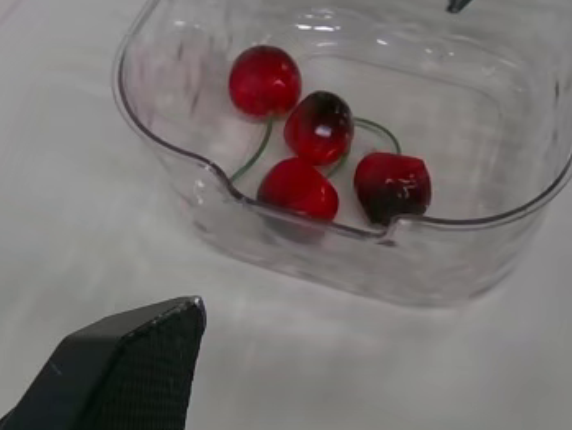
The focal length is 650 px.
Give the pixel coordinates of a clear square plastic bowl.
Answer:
(333, 258)

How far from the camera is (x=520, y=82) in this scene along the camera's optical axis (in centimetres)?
29.8

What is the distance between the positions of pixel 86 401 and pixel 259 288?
0.188 meters

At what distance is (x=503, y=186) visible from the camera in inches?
10.59

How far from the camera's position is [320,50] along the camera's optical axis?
31.6 cm

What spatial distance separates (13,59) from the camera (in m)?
0.328

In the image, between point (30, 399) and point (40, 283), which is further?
point (40, 283)

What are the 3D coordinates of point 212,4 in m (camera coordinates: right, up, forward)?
(-0.029, 0.085, 0.274)

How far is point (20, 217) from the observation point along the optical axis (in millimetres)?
278

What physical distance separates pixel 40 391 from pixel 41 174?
9.32 inches

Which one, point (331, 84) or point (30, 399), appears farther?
point (331, 84)

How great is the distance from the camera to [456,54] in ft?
1.010

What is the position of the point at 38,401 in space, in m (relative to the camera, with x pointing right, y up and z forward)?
(-0.025, -0.019, 0.067)

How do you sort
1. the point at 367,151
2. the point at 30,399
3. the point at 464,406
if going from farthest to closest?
the point at 367,151, the point at 464,406, the point at 30,399

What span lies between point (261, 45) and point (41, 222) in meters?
0.125

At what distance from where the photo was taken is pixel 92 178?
0.287 metres

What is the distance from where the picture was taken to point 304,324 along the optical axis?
0.243 meters
